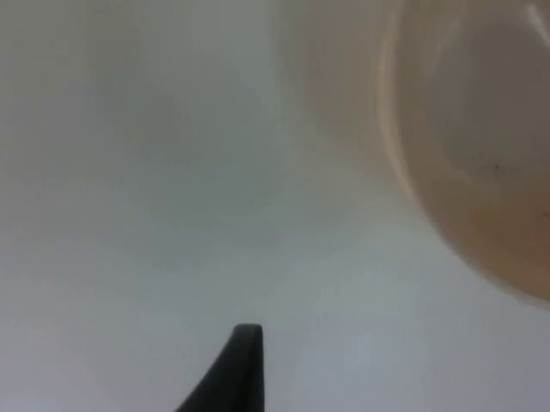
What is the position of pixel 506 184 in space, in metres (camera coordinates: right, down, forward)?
(0.101, -0.013, 0.234)

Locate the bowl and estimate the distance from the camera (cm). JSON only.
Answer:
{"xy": [481, 154], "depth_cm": 23.6}

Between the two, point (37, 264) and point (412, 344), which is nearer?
point (37, 264)

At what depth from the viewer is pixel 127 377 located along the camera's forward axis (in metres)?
0.221

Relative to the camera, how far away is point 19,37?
20.6 cm

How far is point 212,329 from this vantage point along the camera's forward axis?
0.225 metres

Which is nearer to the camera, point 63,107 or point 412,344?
point 63,107

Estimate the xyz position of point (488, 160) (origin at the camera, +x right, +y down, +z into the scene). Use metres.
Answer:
(0.093, -0.024, 0.236)

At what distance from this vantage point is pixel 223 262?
223mm

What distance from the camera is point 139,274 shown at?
0.219 m

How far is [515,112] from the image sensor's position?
23.6cm

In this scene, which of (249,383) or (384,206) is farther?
(384,206)

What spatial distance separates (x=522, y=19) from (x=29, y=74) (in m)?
0.208

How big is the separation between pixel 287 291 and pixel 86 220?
0.089 meters

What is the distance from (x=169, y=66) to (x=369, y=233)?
110 millimetres

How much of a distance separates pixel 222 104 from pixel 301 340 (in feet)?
0.352

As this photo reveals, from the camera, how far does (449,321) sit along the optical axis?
9.52 inches

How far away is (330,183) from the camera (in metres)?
0.228
